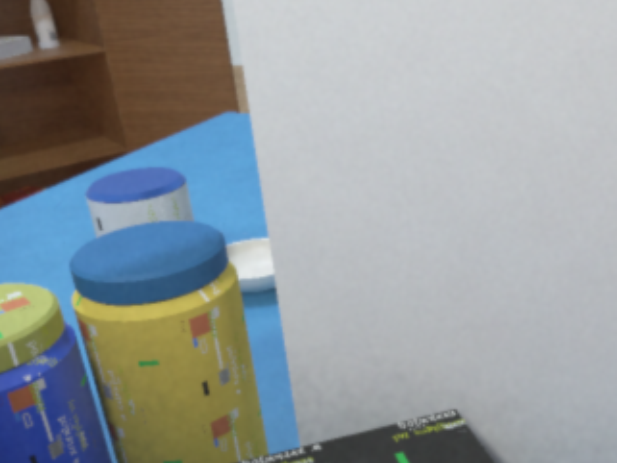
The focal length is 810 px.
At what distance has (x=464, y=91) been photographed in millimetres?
319

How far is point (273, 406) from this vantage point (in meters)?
0.52

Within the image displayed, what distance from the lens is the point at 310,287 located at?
375 mm

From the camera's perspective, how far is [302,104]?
34.4 centimetres

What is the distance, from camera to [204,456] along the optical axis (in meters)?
0.41

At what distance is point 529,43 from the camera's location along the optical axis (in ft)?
1.00

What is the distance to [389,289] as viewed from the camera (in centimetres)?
36.2

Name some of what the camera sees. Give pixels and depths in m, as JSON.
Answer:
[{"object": "jar", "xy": [6, 431], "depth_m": 0.357}]

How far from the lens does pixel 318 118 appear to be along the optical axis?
1.127 feet
